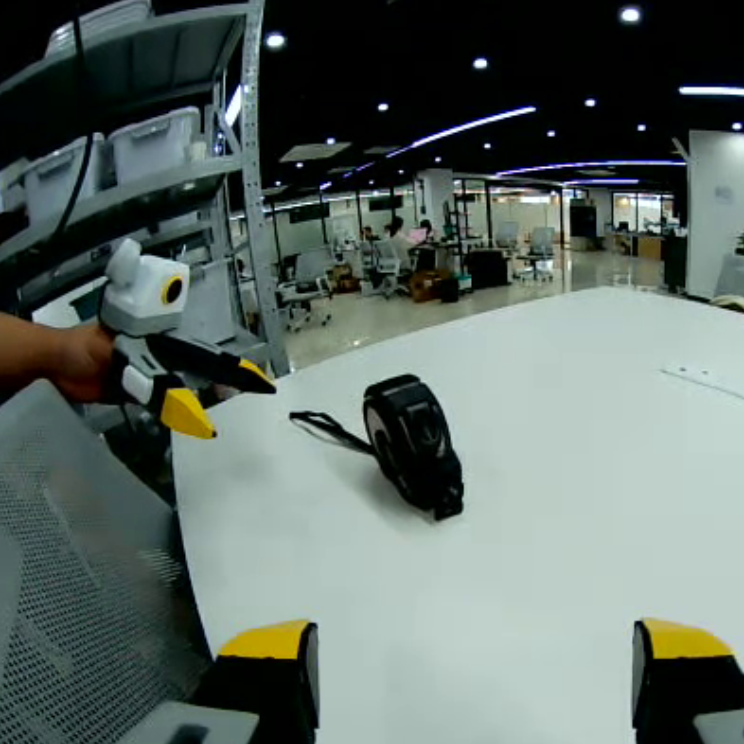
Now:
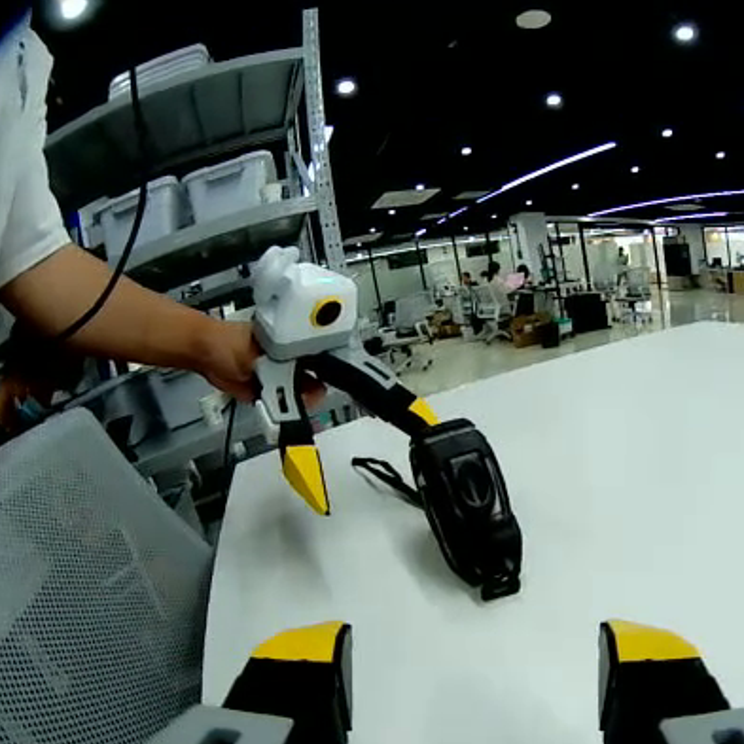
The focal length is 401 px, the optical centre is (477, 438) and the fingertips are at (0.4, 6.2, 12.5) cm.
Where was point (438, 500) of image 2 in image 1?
[394, 440]
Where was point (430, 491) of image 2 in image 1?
[387, 433]
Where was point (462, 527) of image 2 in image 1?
[417, 461]
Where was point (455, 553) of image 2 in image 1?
[410, 484]
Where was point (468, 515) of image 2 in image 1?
[422, 452]
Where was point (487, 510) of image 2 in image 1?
[436, 447]
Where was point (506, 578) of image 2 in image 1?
[450, 502]
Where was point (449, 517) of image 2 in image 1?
[405, 454]
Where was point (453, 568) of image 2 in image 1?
[405, 497]
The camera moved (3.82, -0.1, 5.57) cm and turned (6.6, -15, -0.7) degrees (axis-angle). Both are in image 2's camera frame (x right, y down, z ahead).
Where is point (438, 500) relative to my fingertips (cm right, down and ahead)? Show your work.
Match in image 1: (394, 440)
Lens distortion: small
Without the rotation = (394, 440) rotated by (-6.6, 15, 0.7) degrees = (500, 486)
Disparity in x = 500 − 438 = 62 px
Pixels from centre = 500 − 477 = 23 px
Depth = (focal length × move right − pixels from centre × move ahead) / disparity = (401 × 3.82 − 23 × 5.57) / 62 = (1531.82 − 128.11) / 62 = 1403.71 / 62 = 22.6 cm
Right of the camera = (x − centre x) × depth / focal length = (438 − 477) × 22.6 / 401 = -2.2 cm
Down from the camera = (y − centre y) × depth / focal length = (500 − 438) × 22.6 / 401 = 3.5 cm
Offset = (right, down, depth) − fingertips = (-2.2, 3.5, 22.6) − (0.4, 6.2, 12.5) = (-2.6, -2.7, 10.1) cm
If I closed now, would that point be between the fingertips? no
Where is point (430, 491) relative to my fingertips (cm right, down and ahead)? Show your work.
Match in image 1: (387, 433)
Lens distortion: small
Without the rotation = (387, 433) rotated by (-6.6, 15, 0.7) degrees = (493, 479)
Disparity in x = 493 − 430 = 63 px
Pixels from centre = 493 − 477 = 16 px
Depth = (focal length × move right − pixels from centre × move ahead) / disparity = (401 × 3.82 − 16 × 5.57) / 63 = (1531.82 − 89.12) / 63 = 1442.7 / 63 = 22.9 cm
Right of the camera = (x − centre x) × depth / focal length = (430 − 477) × 22.9 / 401 = -2.7 cm
Down from the camera = (y − centre y) × depth / focal length = (491 − 438) × 22.9 / 401 = 3.0 cm
Offset = (right, down, depth) − fingertips = (-2.7, 3.0, 22.9) − (0.4, 6.2, 12.5) = (-3.1, -3.2, 10.4) cm
If I closed now, would that point be between the fingertips? no
